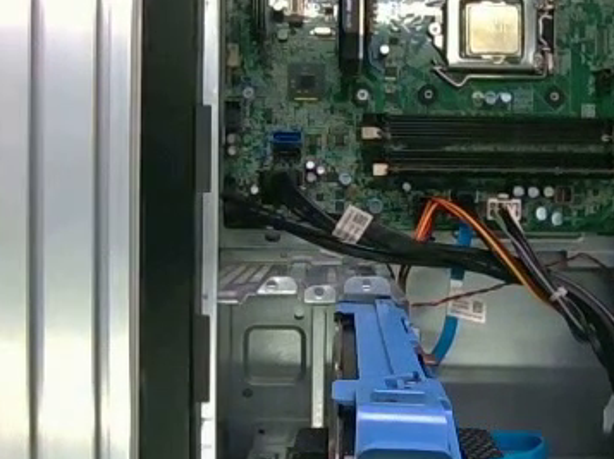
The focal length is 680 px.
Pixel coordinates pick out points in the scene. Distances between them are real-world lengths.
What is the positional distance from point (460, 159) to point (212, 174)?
0.188 meters

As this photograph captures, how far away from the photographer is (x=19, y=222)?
42.6cm

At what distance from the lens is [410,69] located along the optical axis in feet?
1.297

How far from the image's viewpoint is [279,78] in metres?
0.398

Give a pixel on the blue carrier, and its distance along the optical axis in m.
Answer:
(392, 413), 0.132 m

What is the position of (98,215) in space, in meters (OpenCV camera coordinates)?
(-0.126, -0.009, 0.424)

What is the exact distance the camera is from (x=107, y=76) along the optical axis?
42.1cm

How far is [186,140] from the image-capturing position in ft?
0.797

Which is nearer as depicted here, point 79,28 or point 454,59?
point 454,59

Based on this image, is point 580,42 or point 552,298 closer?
point 552,298

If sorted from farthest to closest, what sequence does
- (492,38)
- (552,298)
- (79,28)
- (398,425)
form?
(79,28), (492,38), (552,298), (398,425)

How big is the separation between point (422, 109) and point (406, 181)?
0.145 feet

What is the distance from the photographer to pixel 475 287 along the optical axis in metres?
0.361

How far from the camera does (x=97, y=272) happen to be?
0.425m

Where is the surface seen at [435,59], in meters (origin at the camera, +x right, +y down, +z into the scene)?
(0.076, -0.100, 0.394)

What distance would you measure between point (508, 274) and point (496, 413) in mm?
117

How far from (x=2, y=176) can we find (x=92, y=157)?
0.184 feet

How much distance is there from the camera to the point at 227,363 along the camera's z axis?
0.421 meters
